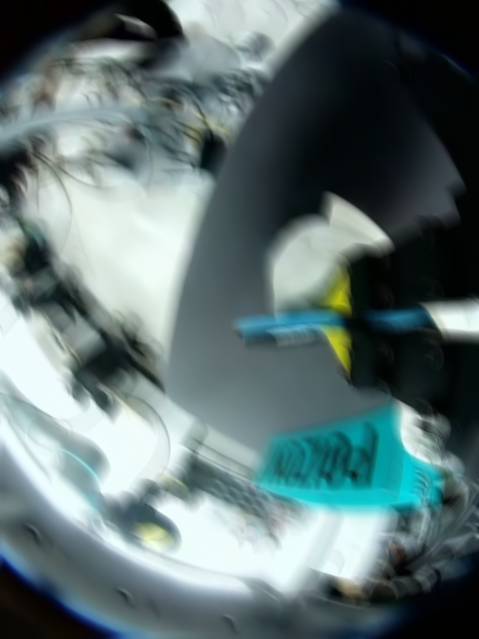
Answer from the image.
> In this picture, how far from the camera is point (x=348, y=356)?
About 0.3 ft
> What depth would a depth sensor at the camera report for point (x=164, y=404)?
About 8.7 ft
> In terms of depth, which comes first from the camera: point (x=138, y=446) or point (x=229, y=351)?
Point (x=229, y=351)
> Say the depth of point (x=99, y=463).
About 1.0 ft
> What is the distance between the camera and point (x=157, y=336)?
About 6.9 ft
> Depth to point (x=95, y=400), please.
About 6.4 ft
